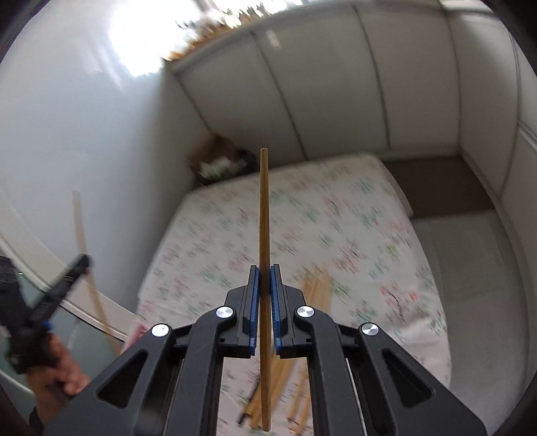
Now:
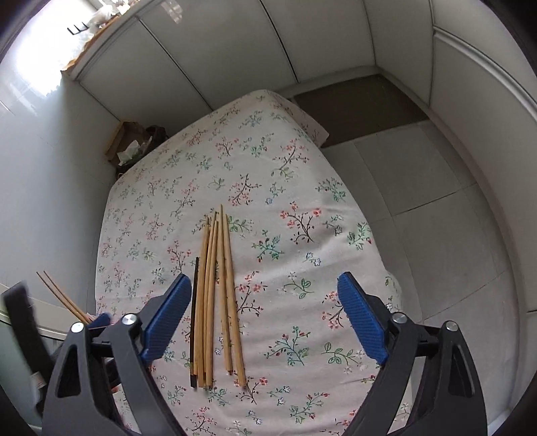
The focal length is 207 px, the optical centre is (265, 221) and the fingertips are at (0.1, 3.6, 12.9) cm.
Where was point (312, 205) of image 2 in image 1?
[410, 289]
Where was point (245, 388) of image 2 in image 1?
[298, 435]
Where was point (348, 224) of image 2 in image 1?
[432, 311]
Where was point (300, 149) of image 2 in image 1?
[406, 231]
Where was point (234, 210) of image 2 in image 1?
[337, 273]
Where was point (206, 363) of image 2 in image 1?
[268, 407]
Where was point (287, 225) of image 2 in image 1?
[385, 302]
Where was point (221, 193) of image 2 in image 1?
[327, 252]
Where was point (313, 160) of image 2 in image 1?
[415, 245]
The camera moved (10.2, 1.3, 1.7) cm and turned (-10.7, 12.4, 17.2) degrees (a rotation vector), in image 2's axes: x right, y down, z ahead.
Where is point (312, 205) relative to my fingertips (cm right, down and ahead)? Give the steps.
In image 1: (410, 289)
Lens distortion: too large to triangulate
Estimated depth ≈ 25.7 cm
Right of the camera ≈ 6.0 cm
Down from the camera ≈ -2.1 cm
Offset = (right, down, depth) − fingertips = (6.0, -2.1, 25.7) − (0.1, 3.6, 12.9) = (5.9, -5.7, 12.8) cm
Would the fingertips close on that exact spot? no
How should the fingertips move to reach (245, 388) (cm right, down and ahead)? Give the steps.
In image 1: (298, 435)
Lens distortion: too large to triangulate
Estimated depth ≈ 19.2 cm
Right of the camera ≈ -2.5 cm
Down from the camera ≈ 20.5 cm
Offset = (right, down, depth) − fingertips = (-2.5, 20.5, 19.2) − (0.1, 3.6, 12.9) = (-2.6, 16.9, 6.3) cm
Would the fingertips close on that exact spot? no
